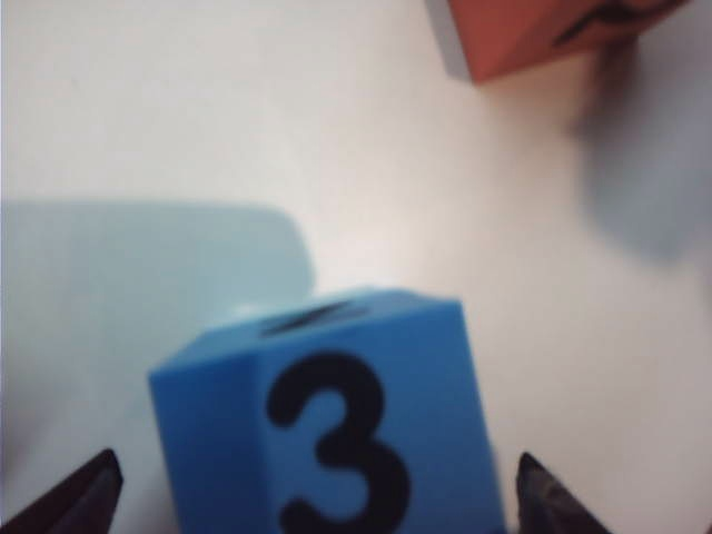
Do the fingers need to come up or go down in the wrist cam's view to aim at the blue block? Up
